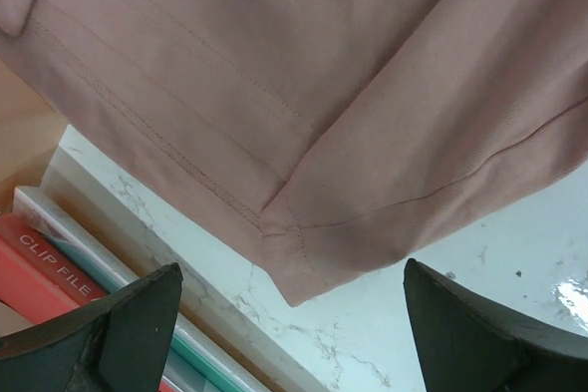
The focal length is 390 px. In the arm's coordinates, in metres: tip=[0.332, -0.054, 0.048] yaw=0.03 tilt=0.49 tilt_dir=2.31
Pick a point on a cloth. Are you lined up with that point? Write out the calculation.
Cloth: pixel (333, 125)
Where the gripper would land: (310, 237)
Offset right in the picture ≈ 0.007 m
Offset up in the picture ≈ 0.050 m
Picture right, in the arm's axes = (cos(yaw), sin(yaw)) = (cos(0.03), sin(0.03)) = (1.000, 0.030)
Picture up, in the arm's axes = (-sin(yaw), cos(yaw)) = (-0.030, 1.000)
Move = offset right × picture right + offset up × picture up = 0.007 × (1.000, 0.030) + 0.050 × (-0.030, 1.000) = (0.005, 0.050) m
Target = tip + move = (0.332, -0.054) + (0.005, 0.050) = (0.337, -0.004) m
Length of the move = √(0.005² + 0.050²) = 0.050 m
Lined up (within 0.02 m)? 0.050 ≥ 0.02, so no
